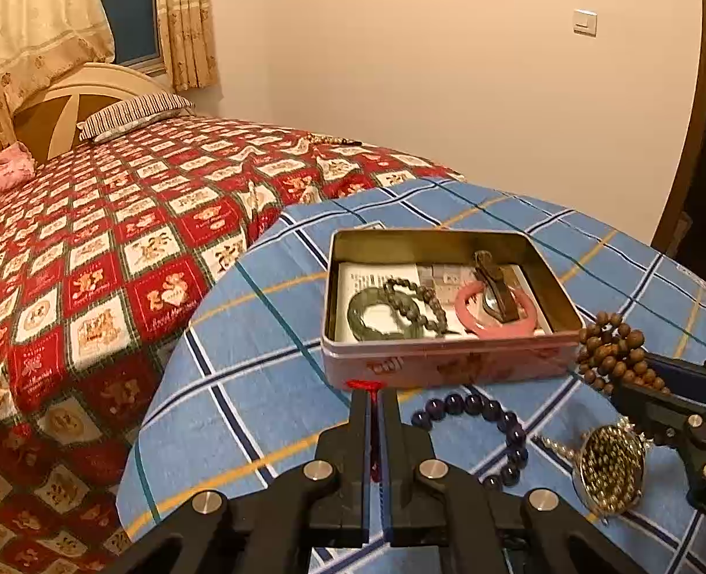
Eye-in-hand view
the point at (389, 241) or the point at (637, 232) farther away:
point at (637, 232)
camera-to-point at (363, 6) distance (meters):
1.4
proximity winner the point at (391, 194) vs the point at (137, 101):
point at (391, 194)
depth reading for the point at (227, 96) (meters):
2.0
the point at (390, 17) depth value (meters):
1.3
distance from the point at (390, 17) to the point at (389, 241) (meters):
1.6
